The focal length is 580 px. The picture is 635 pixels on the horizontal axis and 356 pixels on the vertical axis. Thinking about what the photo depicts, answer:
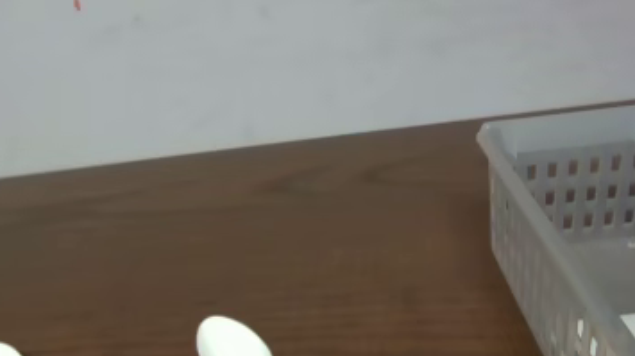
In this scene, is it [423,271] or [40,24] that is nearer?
[423,271]

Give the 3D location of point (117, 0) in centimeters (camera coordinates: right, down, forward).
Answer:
(-18.2, -16.0, 52.9)

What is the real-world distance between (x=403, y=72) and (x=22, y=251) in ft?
1.251

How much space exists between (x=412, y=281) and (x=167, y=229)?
0.690 feet

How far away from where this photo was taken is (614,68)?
0.585m

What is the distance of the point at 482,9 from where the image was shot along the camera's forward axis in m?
0.552

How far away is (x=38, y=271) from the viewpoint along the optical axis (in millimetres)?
439

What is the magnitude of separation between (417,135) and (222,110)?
0.195 metres

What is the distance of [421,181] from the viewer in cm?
50.6

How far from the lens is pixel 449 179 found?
1.656 ft

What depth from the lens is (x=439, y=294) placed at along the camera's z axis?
370mm

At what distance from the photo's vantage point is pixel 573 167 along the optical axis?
0.384 m

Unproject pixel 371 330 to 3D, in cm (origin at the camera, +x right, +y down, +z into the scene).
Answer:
(3.2, 9.1, 34.5)

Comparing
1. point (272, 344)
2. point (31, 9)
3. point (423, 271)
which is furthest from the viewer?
point (31, 9)

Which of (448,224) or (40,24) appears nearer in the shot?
(448,224)

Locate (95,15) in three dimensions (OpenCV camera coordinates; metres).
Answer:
(-0.204, -0.149, 0.534)

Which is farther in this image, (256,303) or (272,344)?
(256,303)

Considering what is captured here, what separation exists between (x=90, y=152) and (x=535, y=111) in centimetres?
45.6

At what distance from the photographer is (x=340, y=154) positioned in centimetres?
57.1

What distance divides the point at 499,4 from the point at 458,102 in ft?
0.315

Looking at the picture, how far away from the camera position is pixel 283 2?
53.8 centimetres

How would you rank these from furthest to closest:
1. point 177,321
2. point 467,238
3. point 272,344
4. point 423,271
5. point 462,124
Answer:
point 462,124
point 467,238
point 423,271
point 177,321
point 272,344

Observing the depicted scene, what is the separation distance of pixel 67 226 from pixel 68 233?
1.3 centimetres
